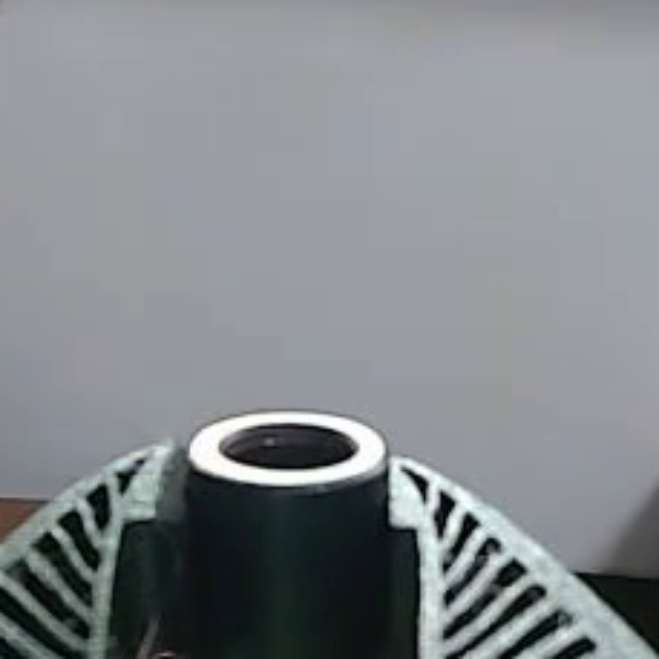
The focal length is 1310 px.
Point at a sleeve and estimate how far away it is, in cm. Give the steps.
Pixel: (283, 640)
Opposite edges: (184, 626), (377, 630)
Size in pixels = sqrt((377 - 184)^2 + (630 - 626)^2) = 193 px
Actual size: about 1.8 cm
Depth = focal length * actual size / size in pixels = 1310 * 1.8 / 193 = 12.2 cm
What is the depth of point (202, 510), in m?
0.119
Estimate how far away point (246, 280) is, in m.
0.480
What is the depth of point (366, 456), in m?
0.121
